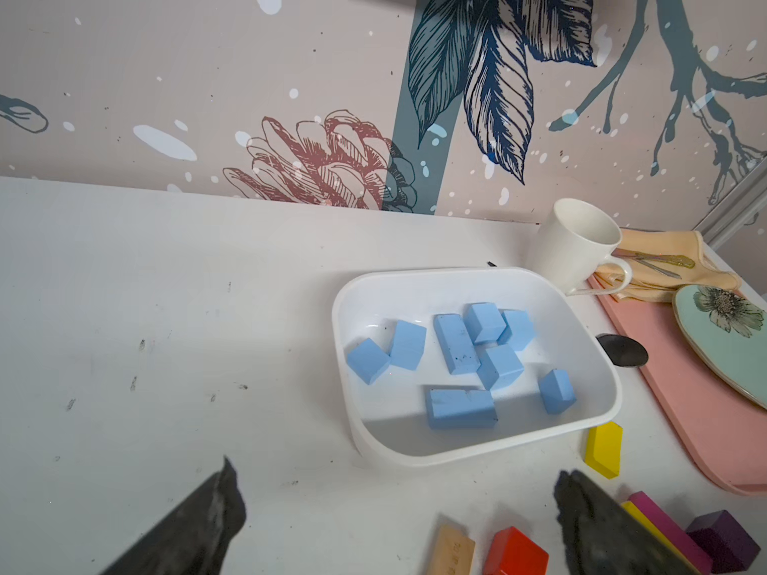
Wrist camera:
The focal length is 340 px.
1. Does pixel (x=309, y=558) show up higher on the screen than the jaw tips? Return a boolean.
False
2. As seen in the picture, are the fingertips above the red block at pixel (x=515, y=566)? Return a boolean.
True
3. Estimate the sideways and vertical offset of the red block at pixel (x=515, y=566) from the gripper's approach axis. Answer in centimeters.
right by 8.0; down by 16.4
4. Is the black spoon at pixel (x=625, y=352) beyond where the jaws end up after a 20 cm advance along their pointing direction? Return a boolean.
True
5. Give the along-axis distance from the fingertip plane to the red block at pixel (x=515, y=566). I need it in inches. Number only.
2.4
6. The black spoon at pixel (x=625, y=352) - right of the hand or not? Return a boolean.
True
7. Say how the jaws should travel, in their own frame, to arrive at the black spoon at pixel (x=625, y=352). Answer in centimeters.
right by 26.5; down by 14.3; forward by 25.5
